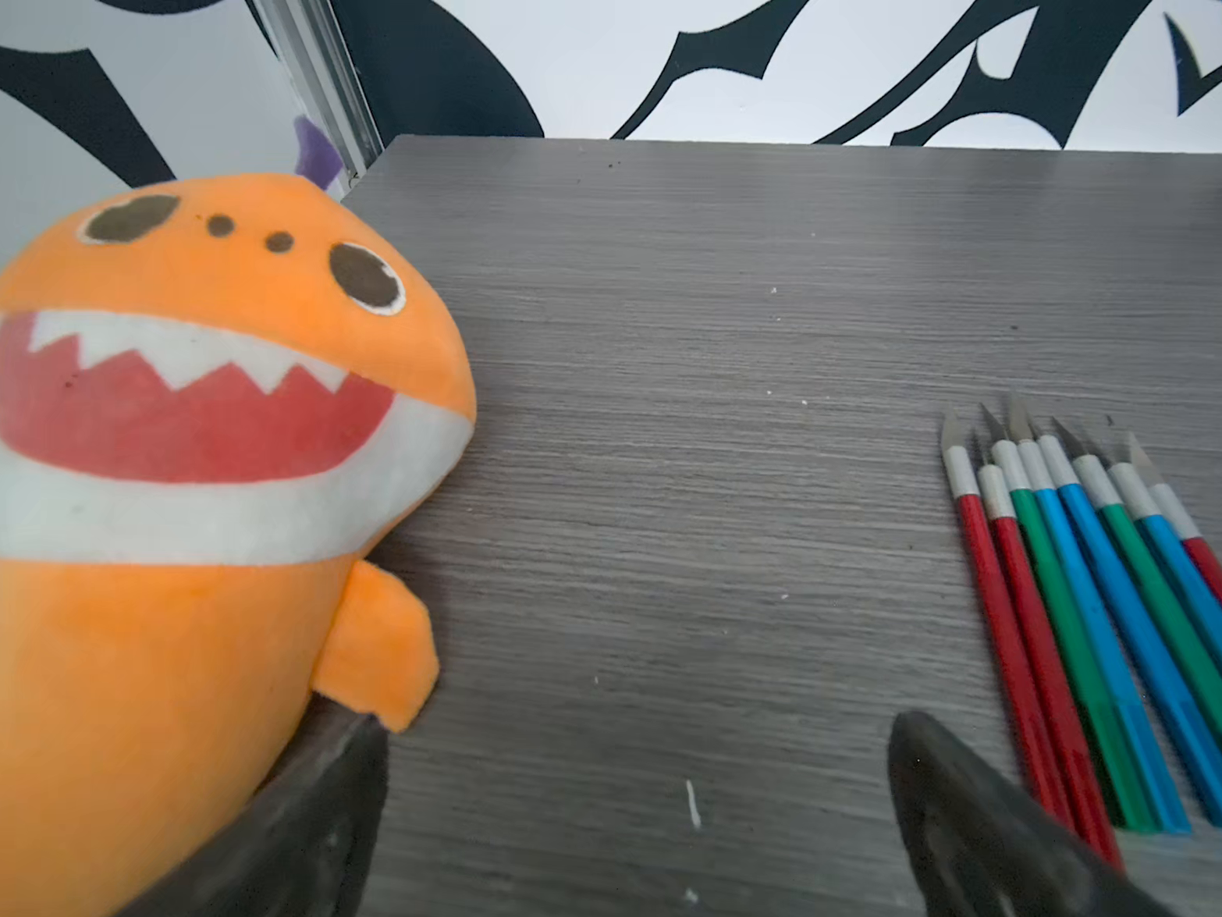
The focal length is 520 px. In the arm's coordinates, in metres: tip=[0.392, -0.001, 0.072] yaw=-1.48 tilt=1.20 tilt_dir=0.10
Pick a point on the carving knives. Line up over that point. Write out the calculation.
Carving knives: pixel (1129, 633)
Going straight down, the gripper lands at: (636, 809)
Offset right in the image ≈ 0.149 m
Offset up in the image ≈ 0.042 m
Image right, in the arm's axes = (cos(yaw), sin(yaw)) = (cos(-1.48), sin(-1.48)) = (0.091, -0.996)
Image up, in the arm's axes = (-sin(yaw), cos(yaw)) = (0.996, 0.091)
Move = offset right × image right + offset up × image up = 0.149 × (0.091, -0.996) + 0.042 × (0.996, 0.091) = (0.055, -0.145) m
New position = tip + move = (0.392, -0.001) + (0.055, -0.145) = (0.447, -0.146) m
Length of the move = √(0.055² + (-0.145)²) = 0.155 m
Lined up already (within 0.02 m)? 0.155 ≥ 0.02, so no
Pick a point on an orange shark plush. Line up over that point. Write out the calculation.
Orange shark plush: pixel (175, 454)
Going straight down, the gripper lands at: (636, 809)
Offset right in the image ≈ -0.101 m
Offset up in the image ≈ 0.051 m
Image right, in the arm's axes = (cos(yaw), sin(yaw)) = (cos(-1.48), sin(-1.48)) = (0.091, -0.996)
Image up, in the arm's axes = (-sin(yaw), cos(yaw)) = (0.996, 0.091)
Move = offset right × image right + offset up × image up = -0.101 × (0.091, -0.996) + 0.051 × (0.996, 0.091) = (0.042, 0.105) m
New position = tip + move = (0.392, -0.001) + (0.042, 0.105) = (0.434, 0.104) m
Length of the move = √(0.042² + 0.105²) = 0.113 m
Lined up already (within 0.02 m)? 0.113 ≥ 0.02, so no
